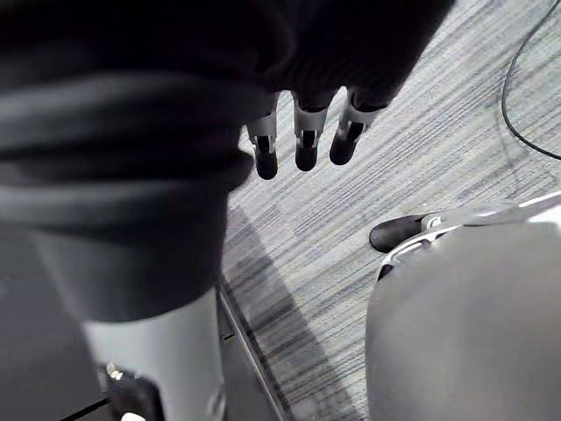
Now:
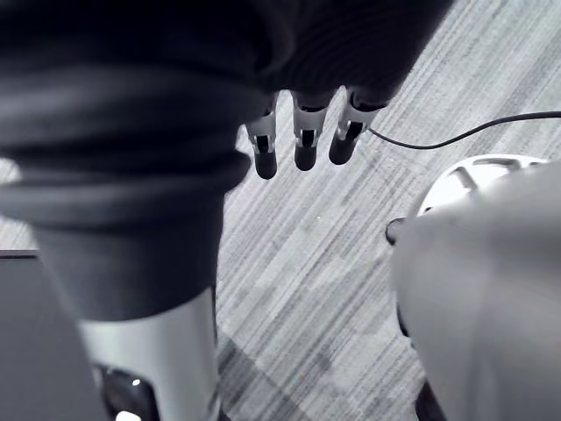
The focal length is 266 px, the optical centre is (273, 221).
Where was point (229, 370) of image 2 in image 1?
[281, 321]
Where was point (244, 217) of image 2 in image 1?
[342, 181]
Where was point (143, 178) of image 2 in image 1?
on the gripper
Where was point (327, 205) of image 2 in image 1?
[444, 193]
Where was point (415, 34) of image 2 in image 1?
on the gripper
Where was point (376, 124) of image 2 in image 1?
[541, 117]
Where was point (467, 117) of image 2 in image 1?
out of view
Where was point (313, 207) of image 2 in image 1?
[426, 191]
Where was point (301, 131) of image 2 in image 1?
on the gripper
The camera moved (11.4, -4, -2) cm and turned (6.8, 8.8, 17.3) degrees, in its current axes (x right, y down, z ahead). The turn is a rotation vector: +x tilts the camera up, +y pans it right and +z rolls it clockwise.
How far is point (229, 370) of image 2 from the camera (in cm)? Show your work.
Same point in image 1: (281, 321)
Lens distortion: small
With the camera's turn undone = (281, 321) rotated by (-6.8, -8.8, -17.3) degrees = (276, 357)
Parallax in x = 276 - 229 = 47 px
Pixels from centre = 276 - 273 = 3 px
Depth = (focal length * move right - pixels from centre * move ahead) / parallax = (266 * 11.4 - 3 * (-2)) / 47 = (3032.4 - (-6)) / 47 = 3038.4 / 47 = 64.6 cm
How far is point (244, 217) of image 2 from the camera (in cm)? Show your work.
Same point in image 1: (342, 181)
Lens distortion: small
With the camera's turn undone = (342, 181) rotated by (-6.8, -8.8, -17.3) degrees = (290, 201)
Parallax in x = 290 - 244 = 46 px
Pixels from centre = 290 - 273 = 17 px
Depth = (focal length * move right - pixels from centre * move ahead) / parallax = (266 * 11.4 - 17 * (-2)) / 46 = (3032.4 - (-34)) / 46 = 3066.4 / 46 = 66.7 cm
